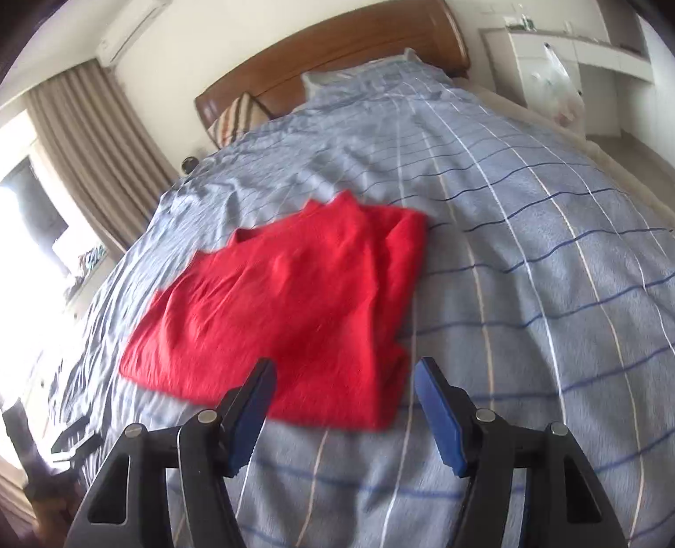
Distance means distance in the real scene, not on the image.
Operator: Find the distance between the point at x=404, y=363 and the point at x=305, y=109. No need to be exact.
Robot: 1345 mm.
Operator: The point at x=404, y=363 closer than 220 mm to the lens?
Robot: Yes.
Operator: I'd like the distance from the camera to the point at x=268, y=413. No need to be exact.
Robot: 155 mm.
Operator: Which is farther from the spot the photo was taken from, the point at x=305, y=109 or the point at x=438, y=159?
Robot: The point at x=305, y=109.
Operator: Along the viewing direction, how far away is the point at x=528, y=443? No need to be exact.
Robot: 54 mm.
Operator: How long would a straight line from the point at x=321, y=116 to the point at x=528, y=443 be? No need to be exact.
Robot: 1158 mm.
